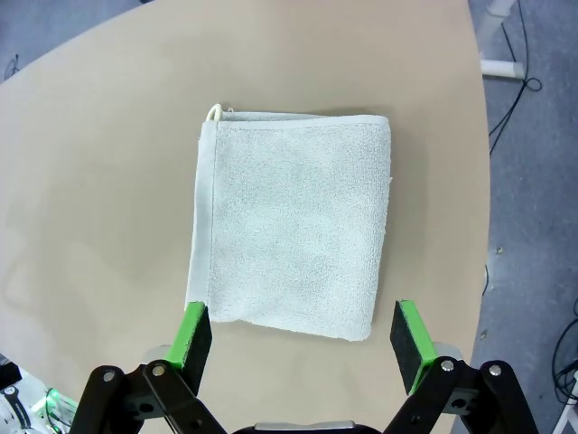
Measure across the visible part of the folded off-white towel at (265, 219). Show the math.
Physical size ≈ 16.2 cm
Endpoints: (194, 214), (385, 230)
Size in pixels = sqrt((385 - 194)^2 + (230 - 214)^2) = 192 px
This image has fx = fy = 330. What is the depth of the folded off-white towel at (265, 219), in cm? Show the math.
Depth = focal length * physical size / size in pixels = 330 * 16.2 / 192 = 27.8 cm
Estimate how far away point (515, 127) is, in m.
0.961
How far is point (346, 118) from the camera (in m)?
0.259
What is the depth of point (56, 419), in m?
0.639
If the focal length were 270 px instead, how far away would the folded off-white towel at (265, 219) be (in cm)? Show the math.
Depth = focal length * physical size / size in pixels = 270 * 16.2 / 192 = 22.8 cm
